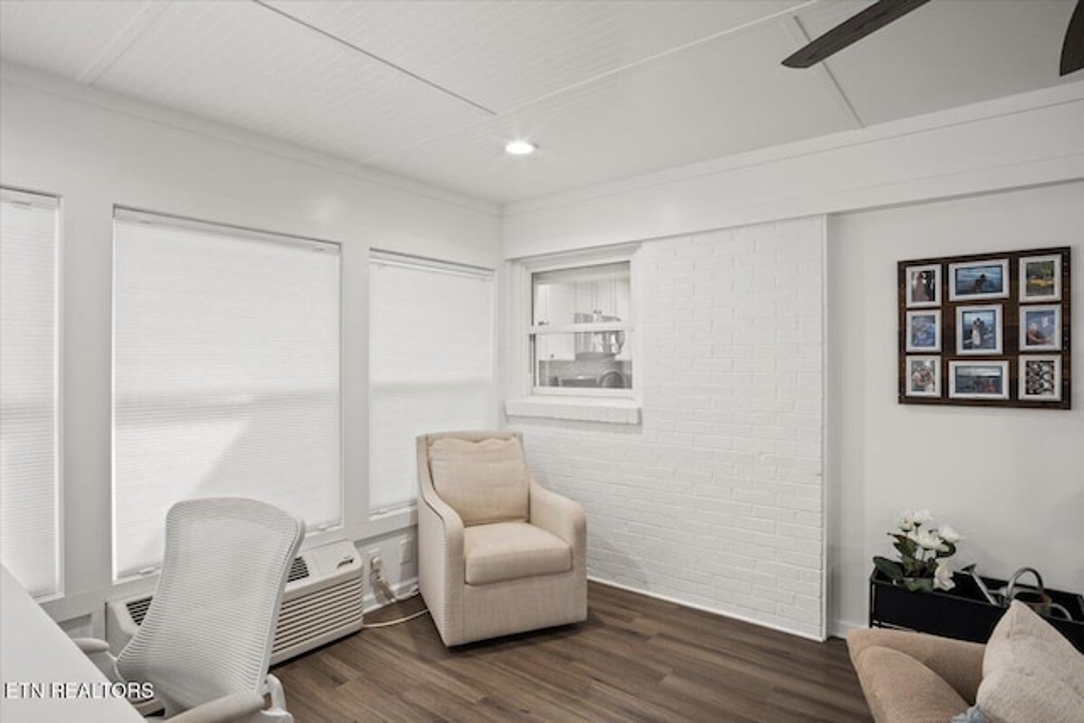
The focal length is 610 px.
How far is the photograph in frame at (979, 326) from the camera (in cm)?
269.5
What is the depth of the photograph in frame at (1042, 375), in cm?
254.7
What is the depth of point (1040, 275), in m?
2.555
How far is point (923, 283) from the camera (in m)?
2.820
